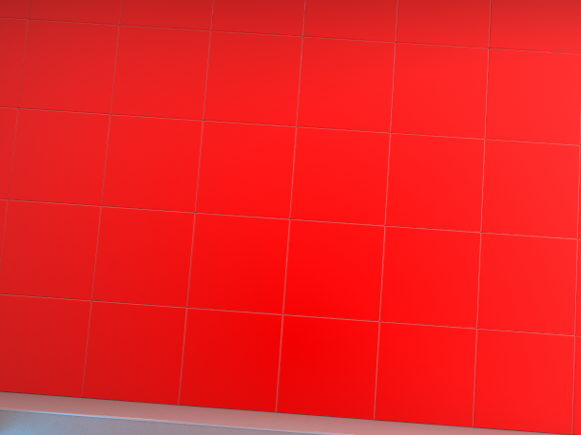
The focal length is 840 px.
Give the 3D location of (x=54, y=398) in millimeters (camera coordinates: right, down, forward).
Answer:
(-1171, 899, 4156)

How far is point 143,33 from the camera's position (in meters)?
4.57

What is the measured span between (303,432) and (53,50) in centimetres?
249

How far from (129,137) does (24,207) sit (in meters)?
0.67

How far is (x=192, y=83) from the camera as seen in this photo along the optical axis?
4534mm

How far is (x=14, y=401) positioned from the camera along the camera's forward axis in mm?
3860

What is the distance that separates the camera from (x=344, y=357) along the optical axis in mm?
4319

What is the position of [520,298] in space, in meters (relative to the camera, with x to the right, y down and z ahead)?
(1.19, 0.42, 4.36)

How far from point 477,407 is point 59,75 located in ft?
9.23

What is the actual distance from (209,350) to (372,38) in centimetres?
188

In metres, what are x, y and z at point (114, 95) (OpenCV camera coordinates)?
(-0.95, -0.66, 4.53)

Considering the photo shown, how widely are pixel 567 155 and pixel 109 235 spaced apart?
2443mm

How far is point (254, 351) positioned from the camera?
4328 millimetres

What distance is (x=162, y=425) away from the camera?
349 centimetres

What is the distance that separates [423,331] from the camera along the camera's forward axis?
171 inches

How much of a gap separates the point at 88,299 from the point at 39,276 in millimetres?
289

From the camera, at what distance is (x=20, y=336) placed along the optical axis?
14.2 ft

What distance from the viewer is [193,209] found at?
4435mm
